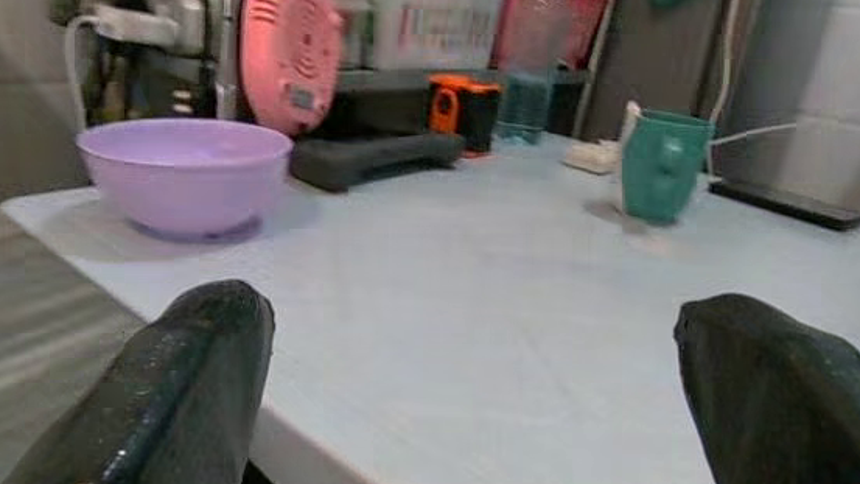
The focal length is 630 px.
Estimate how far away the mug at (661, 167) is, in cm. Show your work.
Real size ≈ 7.0 cm
Opposite edges: (621, 157), (696, 176)
Size in the image = √((696 − 621)² + (176 − 157)²) = 77 px
Depth = focal length × real size ÷ size in the image = 630 × 7.0 ÷ 77 = 57.3 cm
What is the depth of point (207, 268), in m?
0.415
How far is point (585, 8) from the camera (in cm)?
98.7
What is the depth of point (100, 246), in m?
0.432
